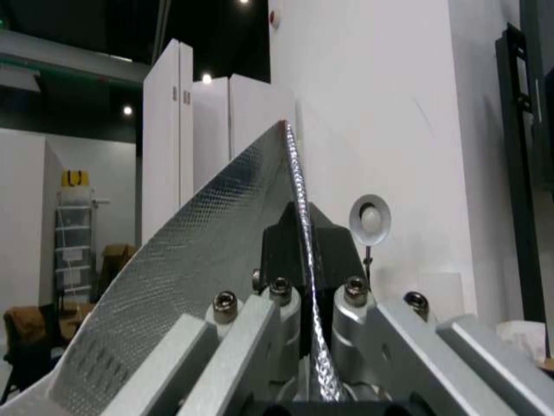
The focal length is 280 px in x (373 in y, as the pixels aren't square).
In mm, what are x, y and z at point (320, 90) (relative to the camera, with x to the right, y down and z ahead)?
(233, -491, 1536)

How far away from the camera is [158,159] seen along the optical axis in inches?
51.71

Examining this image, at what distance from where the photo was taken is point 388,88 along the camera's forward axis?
1.147 m

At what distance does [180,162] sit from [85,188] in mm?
3163

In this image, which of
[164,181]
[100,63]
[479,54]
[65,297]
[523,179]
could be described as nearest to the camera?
[523,179]

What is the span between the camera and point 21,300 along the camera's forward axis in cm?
271.8

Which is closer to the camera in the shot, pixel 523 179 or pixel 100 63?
pixel 523 179

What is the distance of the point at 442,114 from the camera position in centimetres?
95.4

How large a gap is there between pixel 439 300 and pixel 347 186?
1.855ft

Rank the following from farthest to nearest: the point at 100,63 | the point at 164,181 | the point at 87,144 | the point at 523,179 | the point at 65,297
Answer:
1. the point at 87,144
2. the point at 100,63
3. the point at 65,297
4. the point at 164,181
5. the point at 523,179

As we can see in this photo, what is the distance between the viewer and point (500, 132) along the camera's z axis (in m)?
1.014

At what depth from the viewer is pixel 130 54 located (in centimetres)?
413.7

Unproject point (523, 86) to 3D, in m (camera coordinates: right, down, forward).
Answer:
(0.826, -0.312, 0.939)

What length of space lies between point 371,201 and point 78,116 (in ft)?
19.131

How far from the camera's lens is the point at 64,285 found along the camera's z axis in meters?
3.333

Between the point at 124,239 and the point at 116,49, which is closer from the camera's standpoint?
the point at 116,49

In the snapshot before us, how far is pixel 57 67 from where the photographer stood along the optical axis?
3621 millimetres

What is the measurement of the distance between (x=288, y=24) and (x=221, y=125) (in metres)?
0.778

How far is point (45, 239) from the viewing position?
117.98 inches

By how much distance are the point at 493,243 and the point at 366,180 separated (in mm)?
487

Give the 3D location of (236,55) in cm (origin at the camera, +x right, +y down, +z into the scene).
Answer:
(-65.3, -185.1, 446.4)

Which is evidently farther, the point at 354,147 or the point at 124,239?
the point at 124,239

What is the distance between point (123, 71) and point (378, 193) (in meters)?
4.102
